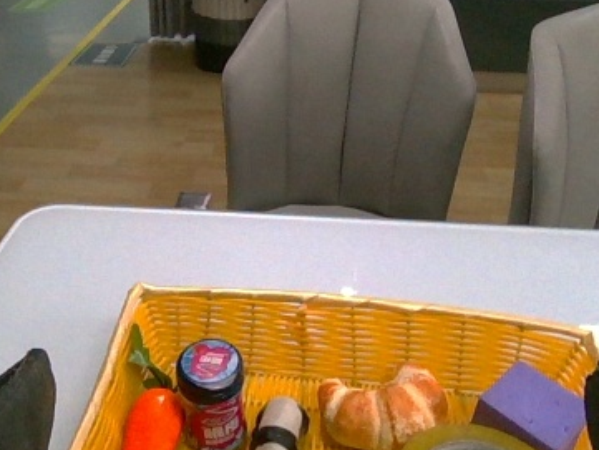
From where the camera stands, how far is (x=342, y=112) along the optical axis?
1113 millimetres

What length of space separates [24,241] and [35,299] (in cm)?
11.6

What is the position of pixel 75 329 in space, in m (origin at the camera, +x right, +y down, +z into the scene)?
(-0.215, 0.100, 0.620)

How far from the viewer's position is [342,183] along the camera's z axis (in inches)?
46.02

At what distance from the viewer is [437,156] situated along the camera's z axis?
1082 mm

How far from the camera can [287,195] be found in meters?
1.190

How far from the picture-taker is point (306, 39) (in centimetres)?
106.1

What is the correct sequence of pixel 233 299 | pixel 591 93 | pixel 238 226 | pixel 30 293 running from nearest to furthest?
pixel 233 299
pixel 30 293
pixel 238 226
pixel 591 93

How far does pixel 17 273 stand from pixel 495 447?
50.9 centimetres

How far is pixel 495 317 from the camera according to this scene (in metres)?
0.550

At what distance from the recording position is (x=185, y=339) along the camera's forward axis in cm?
55.1

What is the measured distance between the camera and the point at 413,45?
1.052 metres

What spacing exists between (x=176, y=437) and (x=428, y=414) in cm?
18.2

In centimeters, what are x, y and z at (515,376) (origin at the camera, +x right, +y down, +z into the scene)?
(15.7, 11.1, 49.2)

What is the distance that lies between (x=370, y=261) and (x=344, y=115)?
42.7cm

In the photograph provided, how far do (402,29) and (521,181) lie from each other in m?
0.314

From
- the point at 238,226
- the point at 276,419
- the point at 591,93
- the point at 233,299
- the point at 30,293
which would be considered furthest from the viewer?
the point at 591,93

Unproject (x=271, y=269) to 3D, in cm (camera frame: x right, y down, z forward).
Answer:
(-3.2, 4.9, 72.3)

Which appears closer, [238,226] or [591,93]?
[238,226]

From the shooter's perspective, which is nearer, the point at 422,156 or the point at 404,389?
the point at 404,389

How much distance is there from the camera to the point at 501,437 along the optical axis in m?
0.456

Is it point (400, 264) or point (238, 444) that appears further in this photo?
point (400, 264)

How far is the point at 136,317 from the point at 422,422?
23.2cm
